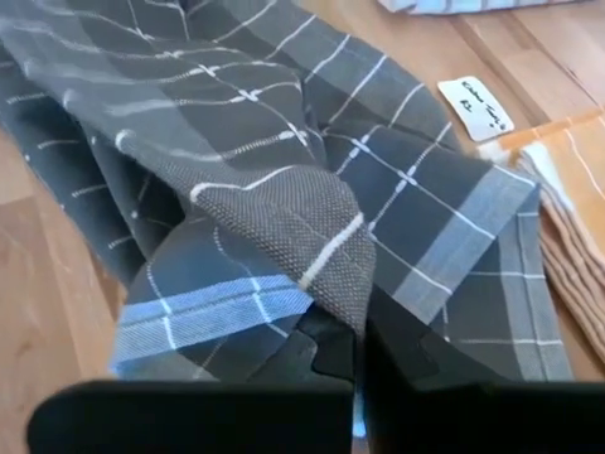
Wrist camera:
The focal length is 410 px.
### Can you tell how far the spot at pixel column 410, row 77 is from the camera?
~0.259 m

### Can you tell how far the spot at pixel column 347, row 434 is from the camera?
~0.036 m

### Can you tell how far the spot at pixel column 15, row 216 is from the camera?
~0.204 m

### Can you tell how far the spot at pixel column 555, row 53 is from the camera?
~0.298 m

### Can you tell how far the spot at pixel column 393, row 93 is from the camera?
~0.252 m

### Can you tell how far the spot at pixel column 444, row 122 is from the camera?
~0.242 m

